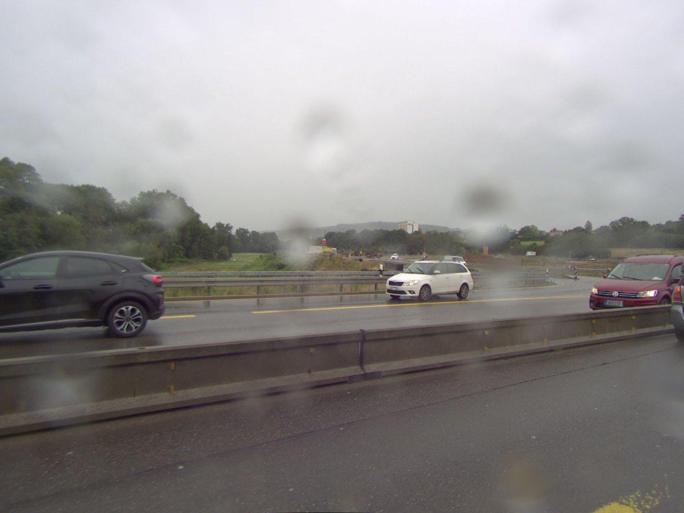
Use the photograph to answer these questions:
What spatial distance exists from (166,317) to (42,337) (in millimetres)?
2002

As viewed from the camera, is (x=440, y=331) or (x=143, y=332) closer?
(x=440, y=331)

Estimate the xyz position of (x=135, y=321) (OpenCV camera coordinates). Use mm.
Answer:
(-3900, 1173, 7798)

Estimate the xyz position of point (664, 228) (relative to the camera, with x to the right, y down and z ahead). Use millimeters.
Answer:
(5851, -483, 7861)

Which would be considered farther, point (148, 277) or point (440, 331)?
point (148, 277)

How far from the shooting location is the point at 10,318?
6.59 meters

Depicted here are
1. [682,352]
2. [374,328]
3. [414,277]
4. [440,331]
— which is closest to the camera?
[374,328]

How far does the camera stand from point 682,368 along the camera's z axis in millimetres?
7408

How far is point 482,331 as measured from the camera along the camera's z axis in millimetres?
6352

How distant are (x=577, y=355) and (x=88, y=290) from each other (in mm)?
8940

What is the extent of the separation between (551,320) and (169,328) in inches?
274

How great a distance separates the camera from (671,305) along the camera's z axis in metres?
7.69

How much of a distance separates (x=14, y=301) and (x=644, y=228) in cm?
1488

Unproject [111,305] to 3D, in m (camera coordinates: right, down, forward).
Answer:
(-4.14, 0.86, 7.41)

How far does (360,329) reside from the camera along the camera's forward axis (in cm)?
523

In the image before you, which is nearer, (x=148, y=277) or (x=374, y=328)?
(x=374, y=328)

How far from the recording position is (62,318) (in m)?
6.96

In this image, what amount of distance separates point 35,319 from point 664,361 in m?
10.9

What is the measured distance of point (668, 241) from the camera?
790cm

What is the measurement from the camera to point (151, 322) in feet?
25.3

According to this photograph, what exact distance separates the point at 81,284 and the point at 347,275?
12738mm

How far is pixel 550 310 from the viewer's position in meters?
7.25

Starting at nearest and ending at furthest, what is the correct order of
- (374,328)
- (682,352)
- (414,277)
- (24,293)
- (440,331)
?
(374,328)
(440,331)
(24,293)
(682,352)
(414,277)
